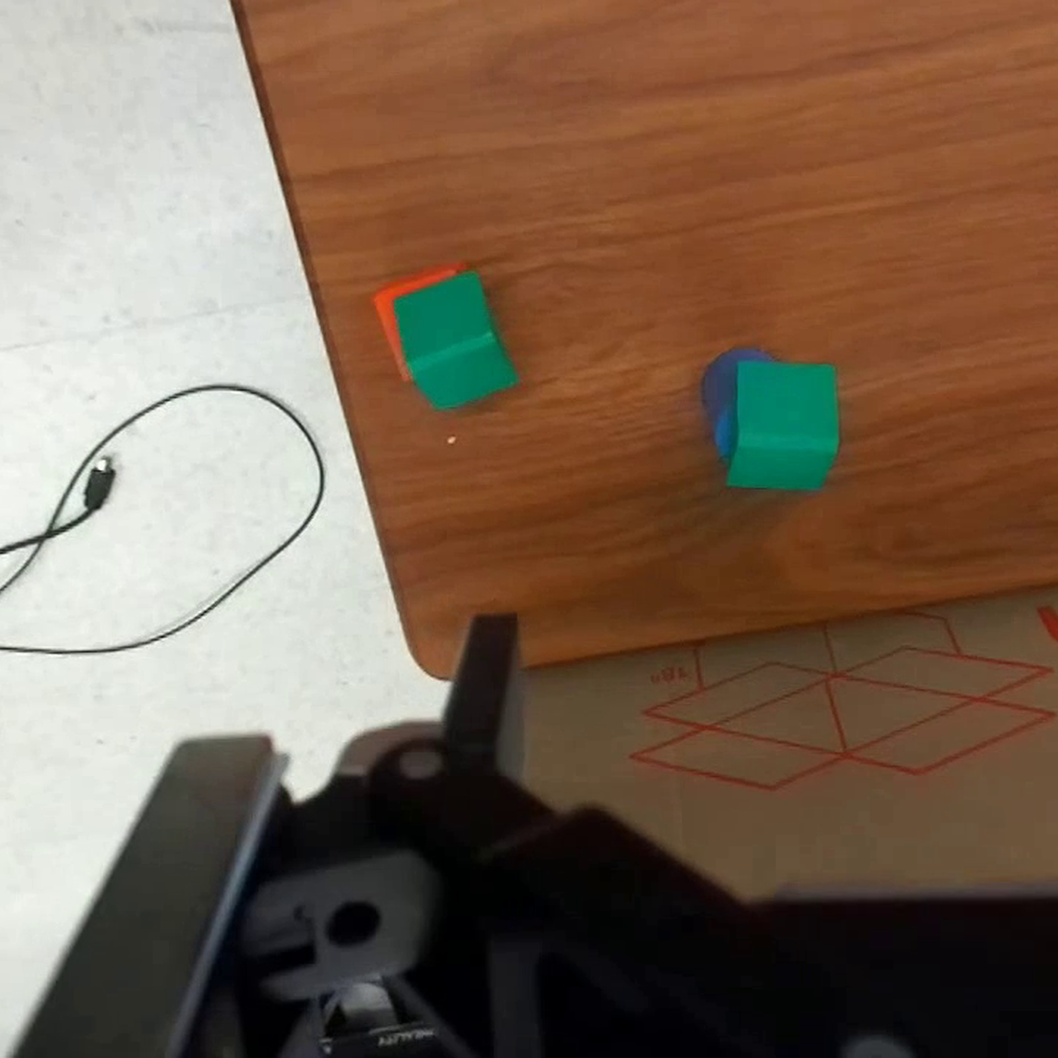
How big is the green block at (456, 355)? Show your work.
Physical span ≈ 4.0 cm
Opposite edges: (429, 286), (474, 399)
Span in the image = √((474 − 429)² + (399 − 286)²) = 122 px
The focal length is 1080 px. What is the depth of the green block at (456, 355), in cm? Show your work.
Depth = focal length × physical span / span in the image = 1080 × 4.0 / 122 = 35.4 cm
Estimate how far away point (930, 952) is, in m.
0.089
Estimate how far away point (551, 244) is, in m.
0.382
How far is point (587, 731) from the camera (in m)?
0.437
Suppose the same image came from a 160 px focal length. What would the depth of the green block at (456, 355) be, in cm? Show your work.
Depth = focal length × physical span / span in the image = 160 × 4.0 / 122 = 5.2 cm
